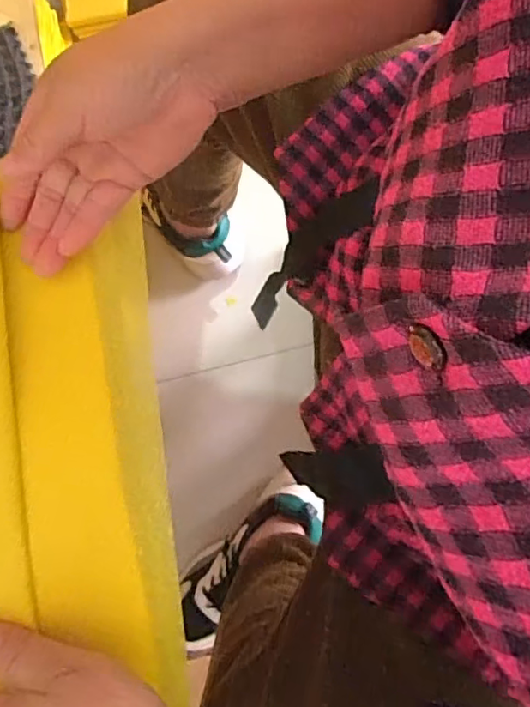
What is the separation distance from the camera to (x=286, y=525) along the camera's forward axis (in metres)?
0.68

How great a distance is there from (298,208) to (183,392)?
0.46 m

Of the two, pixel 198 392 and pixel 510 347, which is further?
pixel 198 392

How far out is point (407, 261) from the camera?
18.2 cm

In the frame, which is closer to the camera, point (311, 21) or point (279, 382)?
point (311, 21)

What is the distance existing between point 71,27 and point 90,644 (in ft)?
2.59

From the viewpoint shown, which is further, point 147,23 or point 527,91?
point 147,23

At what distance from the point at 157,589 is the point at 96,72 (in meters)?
0.25

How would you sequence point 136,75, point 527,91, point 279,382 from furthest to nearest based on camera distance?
point 279,382 > point 136,75 > point 527,91

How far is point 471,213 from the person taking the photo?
0.16 metres

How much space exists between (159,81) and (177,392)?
0.60m

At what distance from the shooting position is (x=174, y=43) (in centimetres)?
22.6

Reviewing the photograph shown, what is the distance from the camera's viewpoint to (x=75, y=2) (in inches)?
28.62

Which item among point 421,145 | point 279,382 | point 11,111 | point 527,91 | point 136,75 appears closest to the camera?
point 527,91

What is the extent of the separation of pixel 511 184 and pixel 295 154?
0.838ft

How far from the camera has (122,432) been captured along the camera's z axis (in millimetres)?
287

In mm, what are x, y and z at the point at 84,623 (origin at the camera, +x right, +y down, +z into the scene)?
(-90, 129, 291)

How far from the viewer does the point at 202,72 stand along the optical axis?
0.24 m

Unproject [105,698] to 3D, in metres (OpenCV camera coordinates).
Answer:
(-0.070, 0.144, 0.260)

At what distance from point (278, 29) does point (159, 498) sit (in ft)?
0.77

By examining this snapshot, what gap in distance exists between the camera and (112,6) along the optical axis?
0.71 m

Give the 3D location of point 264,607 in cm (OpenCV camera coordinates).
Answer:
(-0.3, 21.5, 52.3)

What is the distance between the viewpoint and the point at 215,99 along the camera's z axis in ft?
0.83
